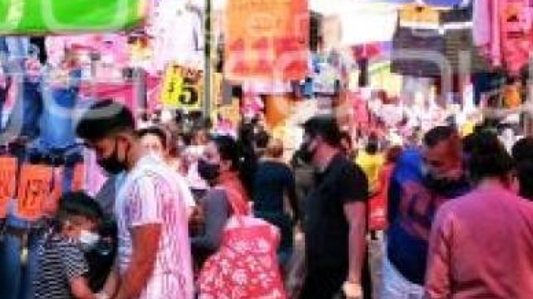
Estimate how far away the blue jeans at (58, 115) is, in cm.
828.1
